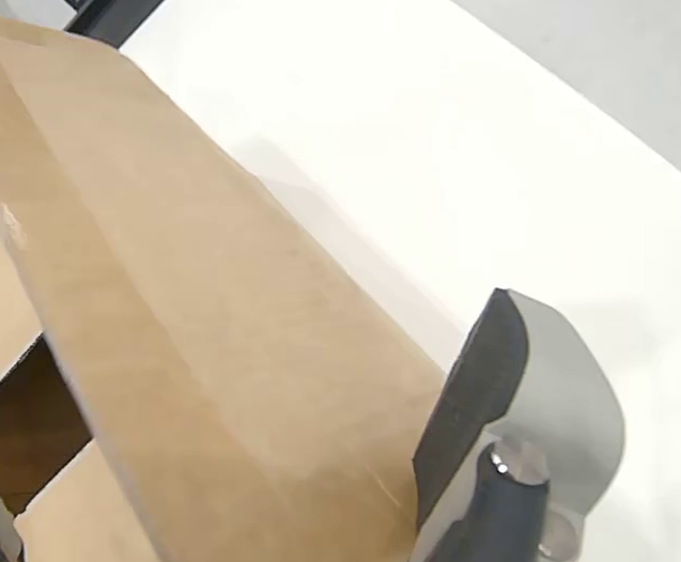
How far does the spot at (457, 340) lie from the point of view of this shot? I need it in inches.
13.4
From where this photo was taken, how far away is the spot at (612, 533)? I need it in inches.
11.4
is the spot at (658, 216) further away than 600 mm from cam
No
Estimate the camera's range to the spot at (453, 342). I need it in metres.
0.341
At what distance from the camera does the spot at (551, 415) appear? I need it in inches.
3.4
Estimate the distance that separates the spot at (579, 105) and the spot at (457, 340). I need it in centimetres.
17.0
